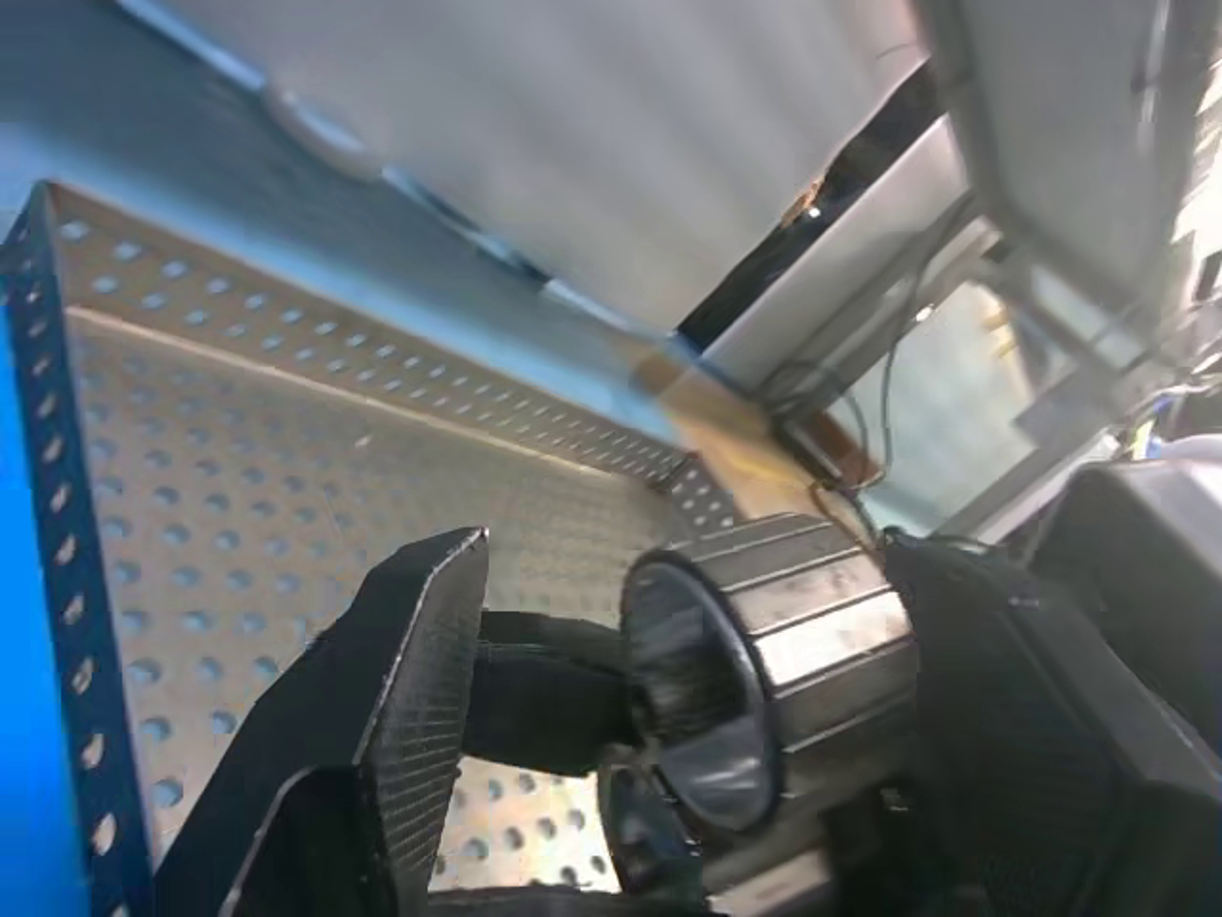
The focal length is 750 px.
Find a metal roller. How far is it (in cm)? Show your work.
Location: (776, 652)
Endpoints: (732, 529), (811, 801)
Apparent size = sqrt((811 - 732)^2 + (801 - 529)^2) = 283 px
Actual size ≈ 3.4 cm
Depth = focal length * actual size / apparent size = 750 * 3.4 / 283 = 9.0 cm
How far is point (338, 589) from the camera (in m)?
0.23
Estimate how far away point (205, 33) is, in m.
0.47
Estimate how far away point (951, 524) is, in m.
1.01
